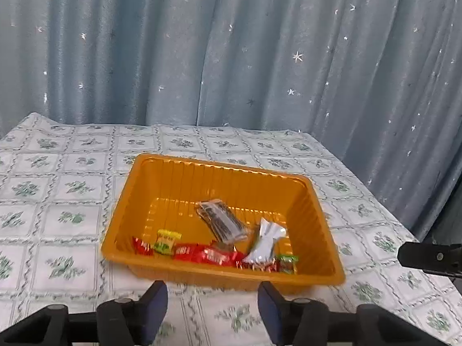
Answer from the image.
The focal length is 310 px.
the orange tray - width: 27.3 cm
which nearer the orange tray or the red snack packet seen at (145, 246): The red snack packet
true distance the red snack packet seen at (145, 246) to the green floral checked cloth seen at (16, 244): 18.6 cm
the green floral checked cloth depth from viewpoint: 35.3 cm
